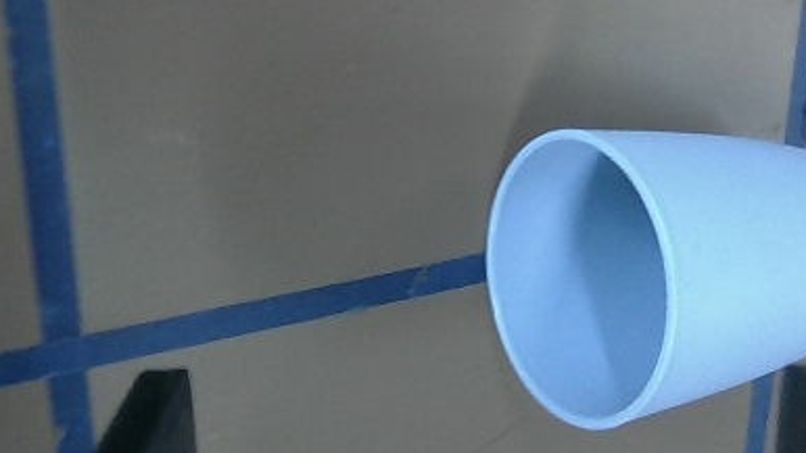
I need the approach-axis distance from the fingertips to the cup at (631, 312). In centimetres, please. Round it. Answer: Roughly 13 cm
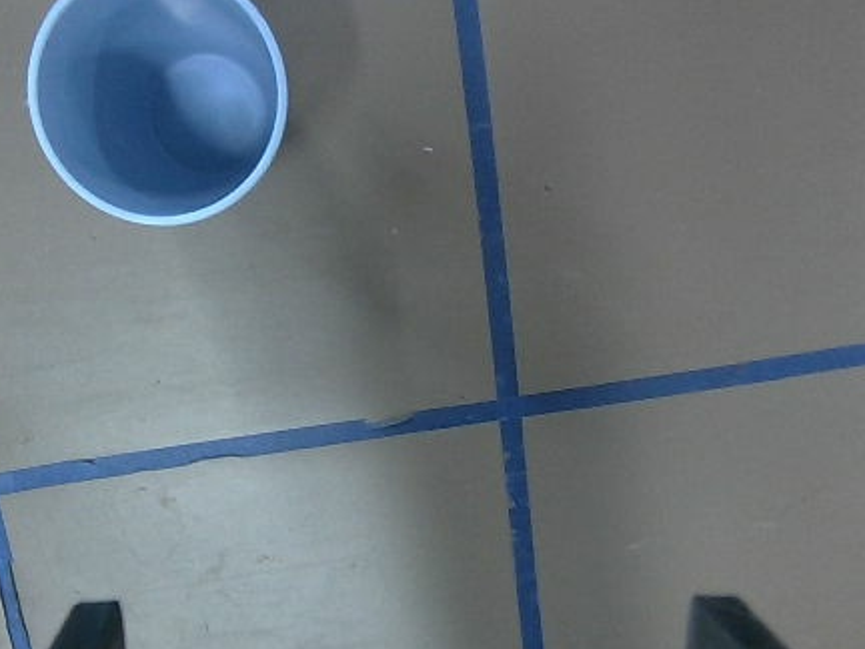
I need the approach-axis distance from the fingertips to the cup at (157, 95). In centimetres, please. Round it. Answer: Roughly 25 cm
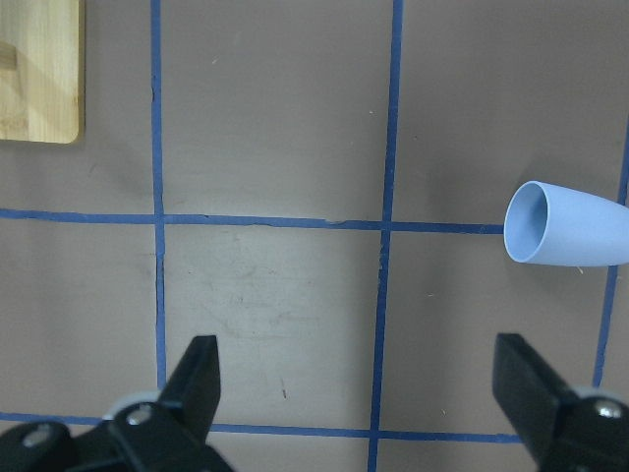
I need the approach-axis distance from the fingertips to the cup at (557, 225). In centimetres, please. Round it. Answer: Roughly 25 cm
